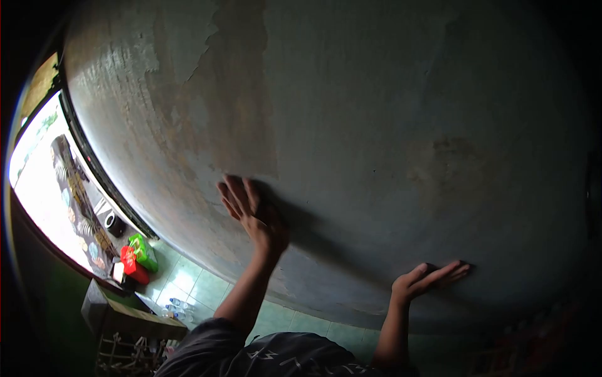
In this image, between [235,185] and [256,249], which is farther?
[256,249]

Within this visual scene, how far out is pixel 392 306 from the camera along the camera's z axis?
1.145ft

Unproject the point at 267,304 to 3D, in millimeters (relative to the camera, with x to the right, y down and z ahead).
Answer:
(-288, 831, 1296)

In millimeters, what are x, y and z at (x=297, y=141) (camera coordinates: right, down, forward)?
(-8, -58, 204)

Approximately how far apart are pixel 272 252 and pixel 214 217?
214 millimetres

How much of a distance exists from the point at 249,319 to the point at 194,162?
0.346 metres

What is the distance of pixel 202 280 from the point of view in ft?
4.532

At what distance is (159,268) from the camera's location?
51.92 inches

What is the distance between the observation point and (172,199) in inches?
19.46

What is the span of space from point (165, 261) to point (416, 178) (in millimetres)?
1924

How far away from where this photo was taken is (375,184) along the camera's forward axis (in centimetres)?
21.6

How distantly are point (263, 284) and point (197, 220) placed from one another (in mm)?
310

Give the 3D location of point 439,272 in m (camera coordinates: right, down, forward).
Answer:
(0.257, 0.147, 0.282)

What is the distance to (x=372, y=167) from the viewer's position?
200 millimetres

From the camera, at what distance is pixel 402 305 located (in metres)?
0.335

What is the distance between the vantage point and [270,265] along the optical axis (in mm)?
355

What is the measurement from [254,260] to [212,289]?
1393mm

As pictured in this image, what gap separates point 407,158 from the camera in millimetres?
174

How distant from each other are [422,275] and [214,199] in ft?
1.491
